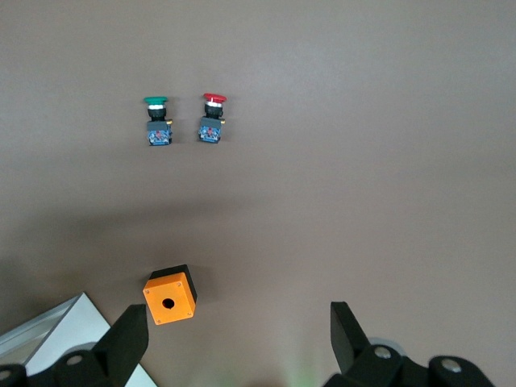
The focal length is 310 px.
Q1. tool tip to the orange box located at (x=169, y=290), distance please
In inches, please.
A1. 17.1 inches

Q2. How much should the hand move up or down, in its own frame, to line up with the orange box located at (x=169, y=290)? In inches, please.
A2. 6.2 inches down

